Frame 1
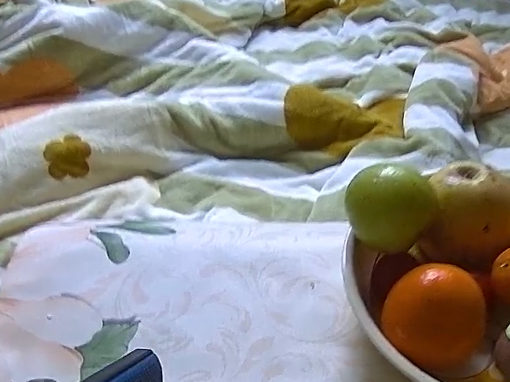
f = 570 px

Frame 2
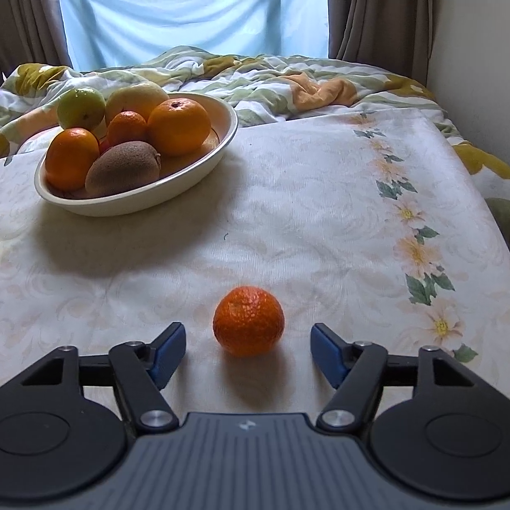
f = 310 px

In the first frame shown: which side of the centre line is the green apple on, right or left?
right
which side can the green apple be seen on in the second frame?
left
